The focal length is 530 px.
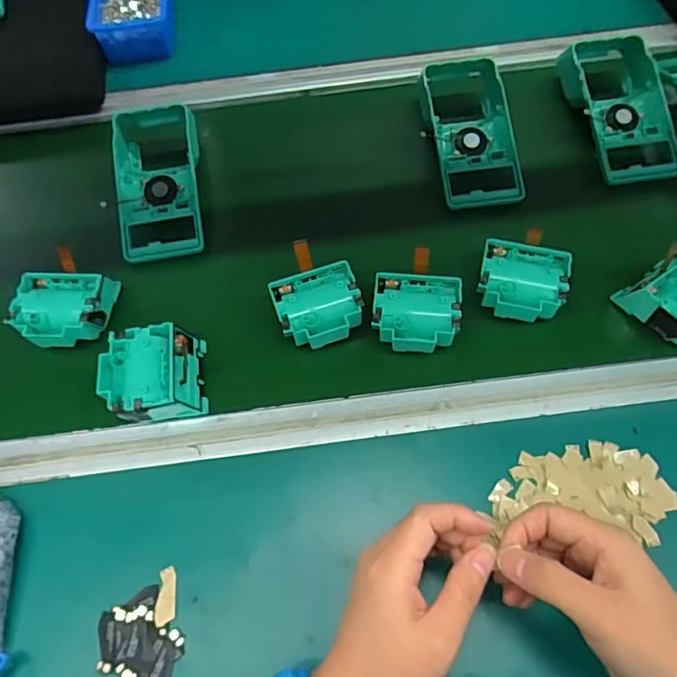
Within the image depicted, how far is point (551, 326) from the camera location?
1.565ft

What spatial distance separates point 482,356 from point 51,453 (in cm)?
37.8

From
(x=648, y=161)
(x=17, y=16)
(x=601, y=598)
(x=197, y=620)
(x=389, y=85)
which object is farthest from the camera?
(x=17, y=16)

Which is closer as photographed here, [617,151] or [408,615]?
[408,615]

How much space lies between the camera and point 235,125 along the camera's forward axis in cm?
64.0

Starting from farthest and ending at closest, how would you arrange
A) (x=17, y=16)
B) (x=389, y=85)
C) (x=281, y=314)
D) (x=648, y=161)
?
(x=17, y=16) > (x=389, y=85) > (x=648, y=161) > (x=281, y=314)

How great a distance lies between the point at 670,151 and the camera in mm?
543

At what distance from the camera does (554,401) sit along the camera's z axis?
0.443 m

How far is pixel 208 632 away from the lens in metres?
0.374

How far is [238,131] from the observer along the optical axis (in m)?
0.639

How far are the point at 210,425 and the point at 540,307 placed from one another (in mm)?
293

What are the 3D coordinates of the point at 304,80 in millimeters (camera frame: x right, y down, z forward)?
(-43, -323, 665)

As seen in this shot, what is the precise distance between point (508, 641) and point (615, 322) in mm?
279

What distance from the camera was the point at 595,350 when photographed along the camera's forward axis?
0.480m

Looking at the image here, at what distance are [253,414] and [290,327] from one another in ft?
0.264

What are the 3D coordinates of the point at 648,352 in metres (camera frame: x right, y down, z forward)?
(0.271, 0.012, 0.465)

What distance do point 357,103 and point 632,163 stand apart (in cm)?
31.4

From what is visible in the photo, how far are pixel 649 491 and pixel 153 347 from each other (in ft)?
1.331

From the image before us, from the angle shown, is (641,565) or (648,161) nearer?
(641,565)

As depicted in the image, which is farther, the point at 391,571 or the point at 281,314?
the point at 281,314

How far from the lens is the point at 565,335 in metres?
0.481

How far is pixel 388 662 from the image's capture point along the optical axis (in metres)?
0.291

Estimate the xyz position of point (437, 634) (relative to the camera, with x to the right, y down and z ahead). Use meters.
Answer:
(0.053, 0.160, 0.288)
